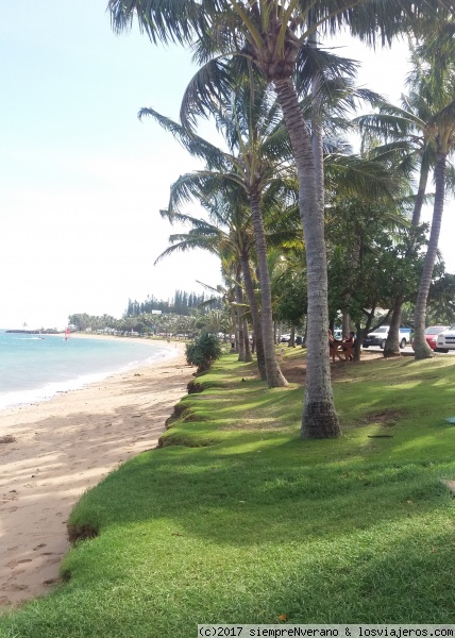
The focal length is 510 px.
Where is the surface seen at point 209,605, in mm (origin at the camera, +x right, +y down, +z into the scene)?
(-104, 1705, 3049)

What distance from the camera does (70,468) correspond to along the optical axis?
31.6 ft

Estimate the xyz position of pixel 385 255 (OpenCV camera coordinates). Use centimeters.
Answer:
(503, -201, 1631)

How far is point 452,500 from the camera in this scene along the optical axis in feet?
13.5

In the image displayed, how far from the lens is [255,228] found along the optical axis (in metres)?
13.7

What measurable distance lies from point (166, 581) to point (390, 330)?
16267mm

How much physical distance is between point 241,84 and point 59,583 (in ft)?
35.1

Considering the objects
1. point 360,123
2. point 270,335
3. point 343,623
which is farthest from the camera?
point 360,123

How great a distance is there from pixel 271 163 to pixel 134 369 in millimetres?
31149

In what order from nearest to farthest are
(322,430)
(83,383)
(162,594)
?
(162,594), (322,430), (83,383)

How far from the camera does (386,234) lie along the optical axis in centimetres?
1730

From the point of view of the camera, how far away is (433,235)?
15141 mm

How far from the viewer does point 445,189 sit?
19438 mm

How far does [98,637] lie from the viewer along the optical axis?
286 centimetres

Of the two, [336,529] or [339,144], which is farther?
[339,144]

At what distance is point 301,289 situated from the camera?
18.1m

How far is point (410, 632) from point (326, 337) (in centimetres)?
528

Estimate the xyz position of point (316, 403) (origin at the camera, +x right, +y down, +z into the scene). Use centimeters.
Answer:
(132, 126, 763)

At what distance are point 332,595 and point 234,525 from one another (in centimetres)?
165

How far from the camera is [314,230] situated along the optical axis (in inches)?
308

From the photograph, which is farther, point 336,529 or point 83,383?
point 83,383

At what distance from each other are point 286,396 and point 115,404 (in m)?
9.41

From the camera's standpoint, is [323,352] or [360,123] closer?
[323,352]
